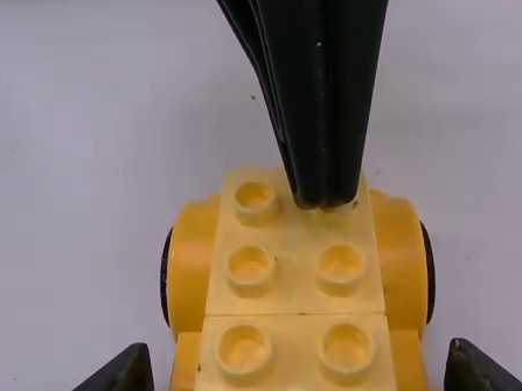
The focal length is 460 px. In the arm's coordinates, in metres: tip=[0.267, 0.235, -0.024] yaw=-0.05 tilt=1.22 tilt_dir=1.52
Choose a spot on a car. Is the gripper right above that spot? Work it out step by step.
Car: at (197, 260)
Spot straight below the gripper: (301, 368)
Gap right in the image ≈ -0.021 m
Gap up in the image ≈ 0.017 m
Image right, in the arm's axes = (cos(yaw), sin(yaw)) = (cos(-0.05), sin(-0.05)) = (0.999, -0.050)
Image up, in the arm's axes = (-sin(yaw), cos(yaw)) = (0.050, 0.999)
Move = gap right * image right + gap up * image up = -0.021 * (0.999, -0.050) + 0.017 * (0.050, 0.999) = (-0.020, 0.018) m
New position = tip + move = (0.267, 0.235) + (-0.020, 0.018) = (0.247, 0.253) m
Length of the move = sqrt((-0.020)^2 + 0.018^2) = 0.027 m
Lined up (within 0.02 m)? 0.027 >= 0.02, so no
